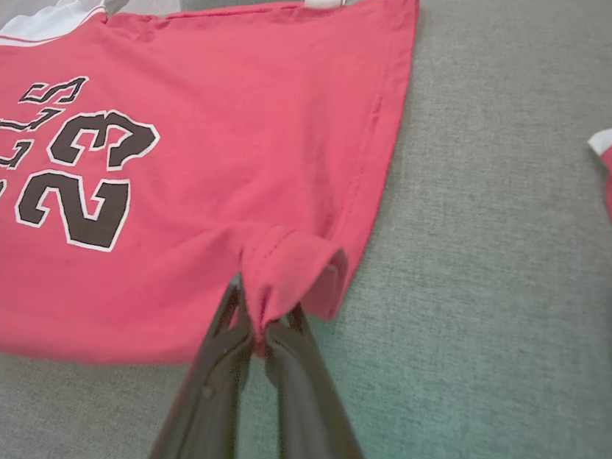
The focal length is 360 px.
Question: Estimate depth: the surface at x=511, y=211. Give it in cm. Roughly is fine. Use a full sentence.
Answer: From where the picture was taken, the surface at x=511, y=211 is about 18 centimetres away.

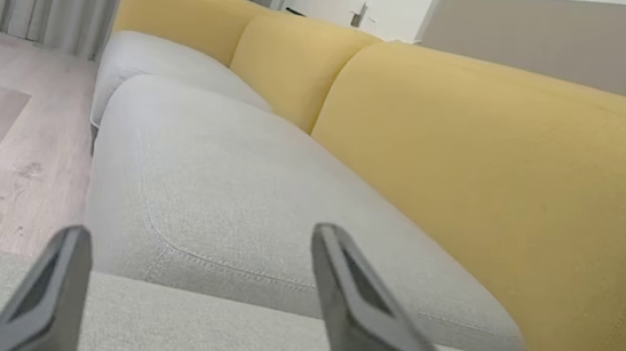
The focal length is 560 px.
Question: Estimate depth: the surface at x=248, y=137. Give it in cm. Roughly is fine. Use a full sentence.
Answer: From where the picture was taken, the surface at x=248, y=137 is about 109 centimetres away.

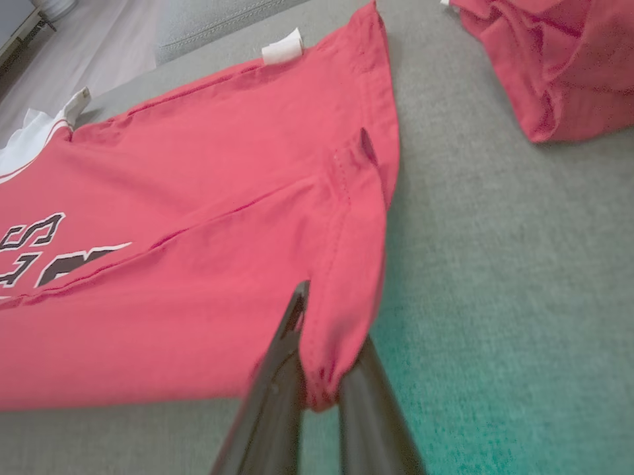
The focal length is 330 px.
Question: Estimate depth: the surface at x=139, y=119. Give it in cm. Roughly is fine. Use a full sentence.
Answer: From where the picture was taken, the surface at x=139, y=119 is about 25 centimetres away.

